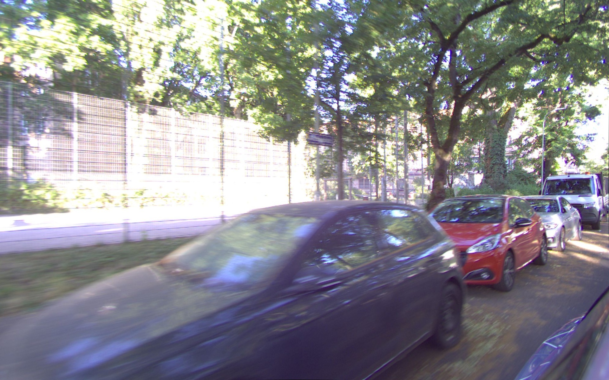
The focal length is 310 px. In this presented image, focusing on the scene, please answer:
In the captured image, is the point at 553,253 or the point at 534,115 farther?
the point at 534,115

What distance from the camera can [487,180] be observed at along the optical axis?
2321 centimetres

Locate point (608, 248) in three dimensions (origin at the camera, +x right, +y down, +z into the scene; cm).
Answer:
(790, 152, 808)

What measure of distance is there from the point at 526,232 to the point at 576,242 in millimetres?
5308

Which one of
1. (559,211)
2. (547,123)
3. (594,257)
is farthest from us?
(547,123)

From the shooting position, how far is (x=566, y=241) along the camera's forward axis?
8083mm

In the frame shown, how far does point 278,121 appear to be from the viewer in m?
9.81

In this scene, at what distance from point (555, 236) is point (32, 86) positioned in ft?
40.5

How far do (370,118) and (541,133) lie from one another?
26.7 metres

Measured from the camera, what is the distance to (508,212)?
5.37 metres

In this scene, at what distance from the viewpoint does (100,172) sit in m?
21.4

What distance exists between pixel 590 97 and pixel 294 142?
29.5 meters

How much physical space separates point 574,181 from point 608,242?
26.1 ft

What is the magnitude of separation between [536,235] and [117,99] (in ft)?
30.9

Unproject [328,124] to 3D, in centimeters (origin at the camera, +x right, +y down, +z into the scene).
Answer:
(74, -156, 821)

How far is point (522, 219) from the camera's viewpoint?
212 inches

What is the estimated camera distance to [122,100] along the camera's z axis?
24.9ft

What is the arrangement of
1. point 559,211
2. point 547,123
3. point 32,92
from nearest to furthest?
point 32,92 → point 559,211 → point 547,123

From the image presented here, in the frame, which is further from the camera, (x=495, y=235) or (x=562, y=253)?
(x=562, y=253)

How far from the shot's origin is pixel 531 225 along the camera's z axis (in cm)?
578

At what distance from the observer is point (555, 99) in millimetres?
29890

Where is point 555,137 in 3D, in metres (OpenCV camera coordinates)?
(23.69, -4.34, 29.22)

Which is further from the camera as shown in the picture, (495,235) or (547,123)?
(547,123)
